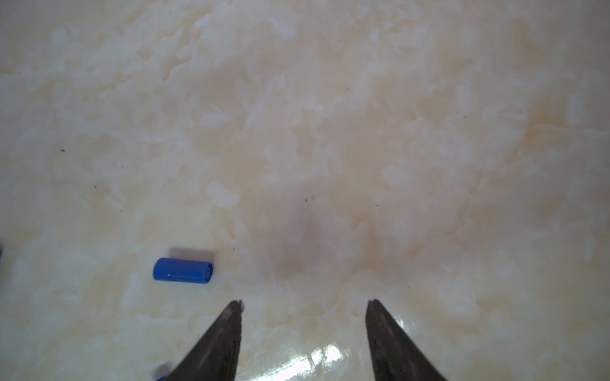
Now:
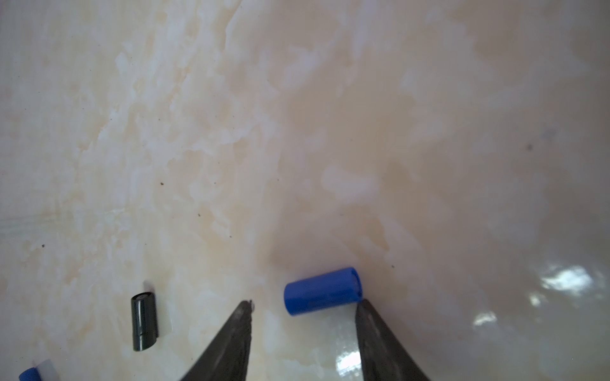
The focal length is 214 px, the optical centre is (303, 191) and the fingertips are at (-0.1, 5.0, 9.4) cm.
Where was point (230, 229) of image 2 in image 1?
[123, 205]
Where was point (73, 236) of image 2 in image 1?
out of view
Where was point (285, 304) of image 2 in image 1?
[152, 272]
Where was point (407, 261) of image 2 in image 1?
[242, 247]
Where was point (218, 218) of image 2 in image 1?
[114, 193]
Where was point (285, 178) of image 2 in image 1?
[182, 179]
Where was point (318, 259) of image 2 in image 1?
[188, 239]
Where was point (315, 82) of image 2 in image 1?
[220, 129]
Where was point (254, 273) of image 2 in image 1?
[132, 243]
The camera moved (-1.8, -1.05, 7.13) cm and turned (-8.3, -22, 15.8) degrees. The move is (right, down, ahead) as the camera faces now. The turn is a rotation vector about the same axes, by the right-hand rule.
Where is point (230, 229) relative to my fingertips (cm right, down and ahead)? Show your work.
Same point in image 1: (123, 205)
Lens distortion: small
Corrected for the turn = (123, 205) rotated by (8.3, 22, -15.8) degrees = (238, 203)
Disparity in y = 203 − 229 = -26 px
Pixels from centre = 203 − 191 = 12 px
Depth = (focal length × move down − pixels from centre × move ahead) ÷ disparity = (214 × (-1.05) − 12 × 7.13) ÷ (-26) = (-224.7 − 85.56) ÷ (-26) = -310.26 ÷ (-26) = 11.9 cm
Right of the camera = (x − centre x) × depth ÷ focal length = (230 − 303) × 11.9 ÷ 214 = -4.1 cm
Down from the camera = (y − centre y) × depth ÷ focal length = (229 − 191) × 11.9 ÷ 214 = 2.1 cm
Offset = (right, down, depth) − fingertips = (-4.1, 2.1, 11.9) − (-0.1, 5.0, 9.4) = (-4.0, -2.9, 2.5) cm
Would closing now pinch that exact spot? no
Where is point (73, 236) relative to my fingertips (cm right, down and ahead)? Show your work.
Same point in image 1: out of view, so can't triangulate
Depth by eye ≈ 20.6 cm
Right of the camera ≈ -22.2 cm
Down from the camera ≈ 4.0 cm
Offset = (right, down, depth) − fingertips = (-22.2, 4.0, 20.6) − (-0.1, 5.0, 9.4) = (-22.1, -1.0, 11.2) cm
Would closing now pinch that exact spot? no
